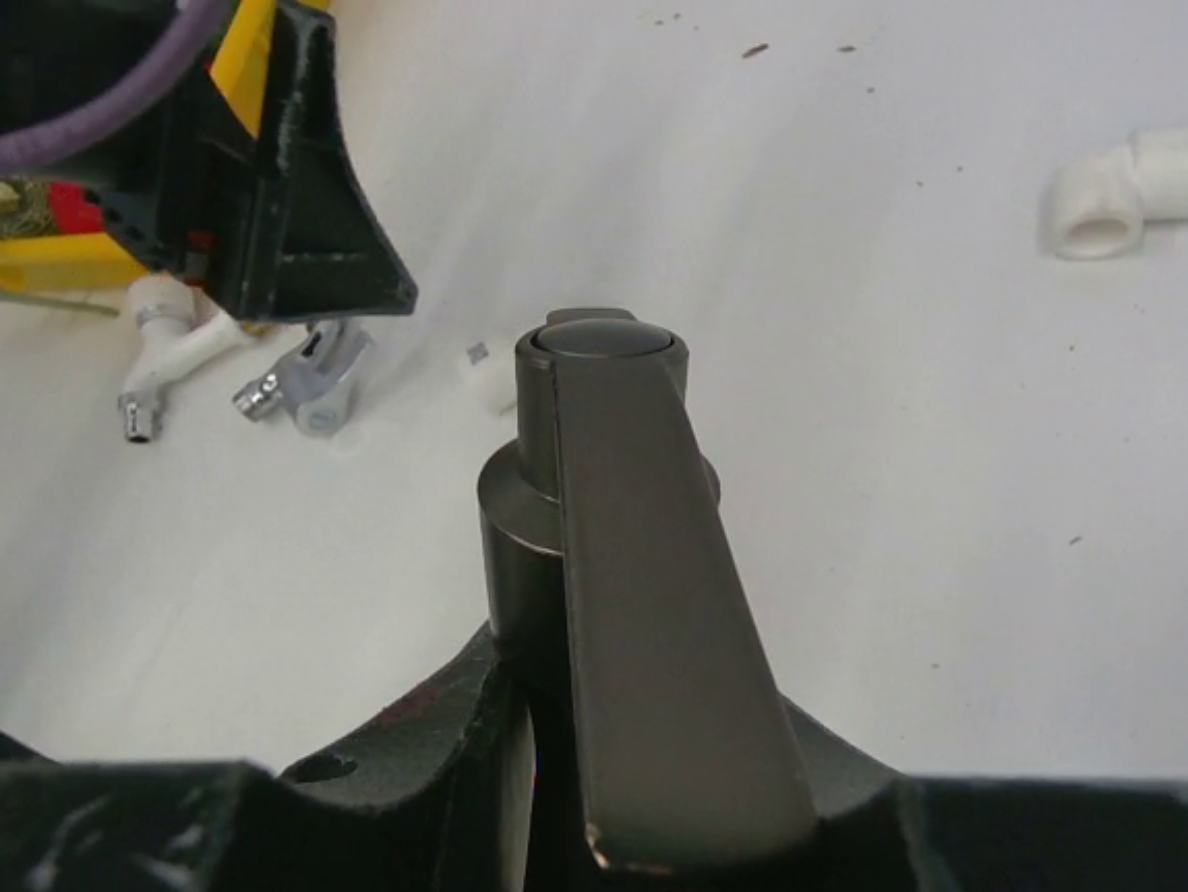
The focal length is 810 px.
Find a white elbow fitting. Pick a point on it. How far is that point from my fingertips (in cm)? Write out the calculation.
Where the fingertips would meet: pixel (604, 613), depth ≈ 14.9 cm
White elbow fitting: pixel (1155, 176), depth ≈ 32.3 cm
Forward = object depth - fingertip depth = 32.3 - 14.9 = 17.4 cm
Right of the fingertips ≈ 21.8 cm
Down from the fingertips ≈ -15.2 cm
Straight-line distance = sqrt(forward^2 + right^2 + down^2) = sqrt(17.4^2 + 21.8^2 + (-15.2)^2) = 31.8 cm
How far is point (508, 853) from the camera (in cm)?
9.6
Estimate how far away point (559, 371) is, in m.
0.08
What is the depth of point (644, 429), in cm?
7.6
